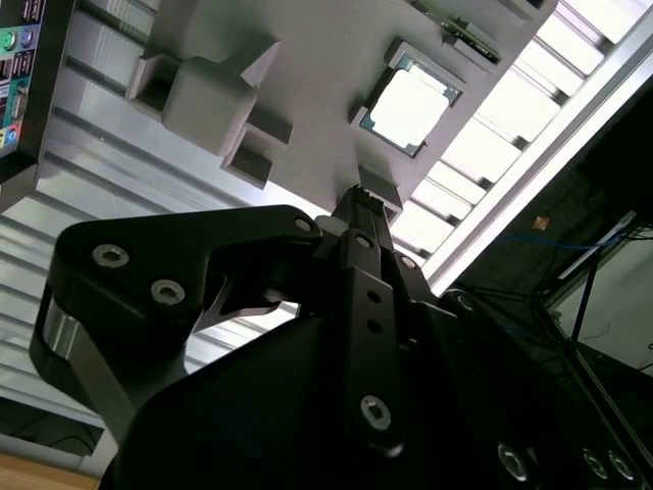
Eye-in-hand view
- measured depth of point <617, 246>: 1.150m
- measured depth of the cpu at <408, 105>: 0.271m
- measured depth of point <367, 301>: 0.093m
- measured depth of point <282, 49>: 0.264m
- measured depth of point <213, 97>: 0.148m
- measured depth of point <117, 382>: 0.068m
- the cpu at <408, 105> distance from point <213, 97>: 0.161m
